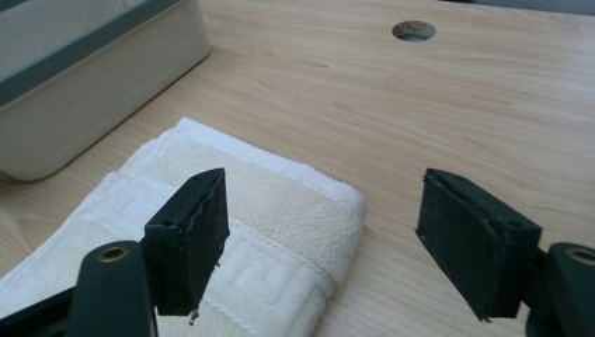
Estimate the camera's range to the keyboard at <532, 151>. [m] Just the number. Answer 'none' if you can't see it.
none
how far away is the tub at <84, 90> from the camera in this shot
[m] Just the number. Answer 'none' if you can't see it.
0.257
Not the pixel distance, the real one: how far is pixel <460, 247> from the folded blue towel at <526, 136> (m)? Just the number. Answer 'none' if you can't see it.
none
